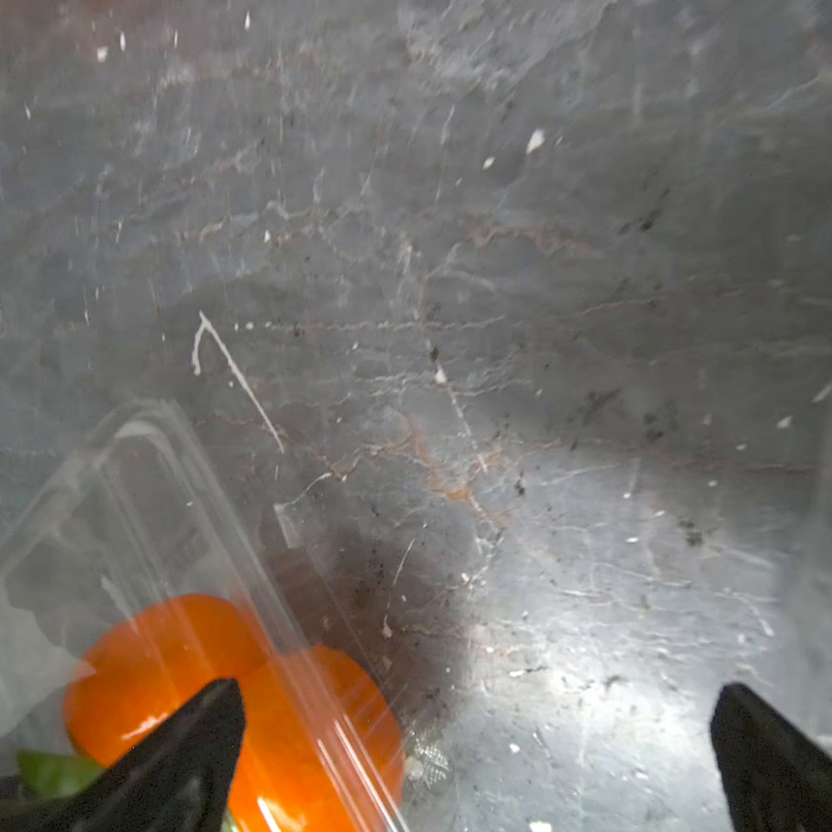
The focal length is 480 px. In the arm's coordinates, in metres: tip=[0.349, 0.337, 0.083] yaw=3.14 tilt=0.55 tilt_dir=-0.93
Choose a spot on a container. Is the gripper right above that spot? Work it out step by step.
Container: at (129, 534)
Spot straight below the gripper: (557, 589)
Error right in the picture ≈ -0.202 m
Error up in the picture ≈ 0.001 m
Picture right, in the arm's axes = (cos(yaw), sin(yaw)) = (cos(3.14), sin(3.14)) = (-1.000, 0.002)
Picture up, in the arm's axes = (-sin(yaw), cos(yaw)) = (-0.002, -1.000)
Move = error right × picture right + error up × picture up = -0.202 × (-1.000, 0.002) + 0.001 × (-0.002, -1.000) = (0.202, -0.001) m
Target = tip + move = (0.349, 0.337) + (0.202, -0.001) = (0.551, 0.336) m
Length of the move = √(0.202² + (-0.001)²) = 0.202 m
Lined up (within 0.02 m)? 0.202 ≥ 0.02, so no
